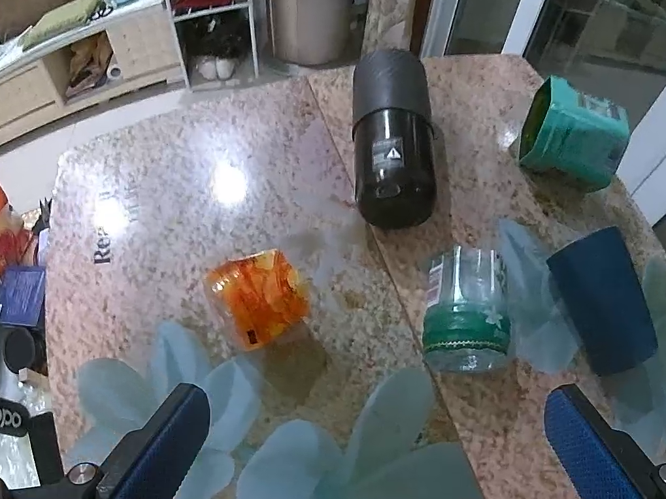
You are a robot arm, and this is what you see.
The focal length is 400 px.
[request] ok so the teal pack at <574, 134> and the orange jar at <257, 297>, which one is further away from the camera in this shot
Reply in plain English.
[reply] The teal pack, it's more distant.
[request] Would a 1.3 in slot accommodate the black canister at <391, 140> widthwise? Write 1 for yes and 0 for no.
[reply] 0
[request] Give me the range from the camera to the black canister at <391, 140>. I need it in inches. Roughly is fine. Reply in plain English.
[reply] 13 in, roughly.
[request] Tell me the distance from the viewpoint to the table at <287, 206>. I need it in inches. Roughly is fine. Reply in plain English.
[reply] Looks like 14 in.
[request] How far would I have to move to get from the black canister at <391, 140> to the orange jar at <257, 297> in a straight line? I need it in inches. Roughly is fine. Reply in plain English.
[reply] Roughly 7 in in a straight line.
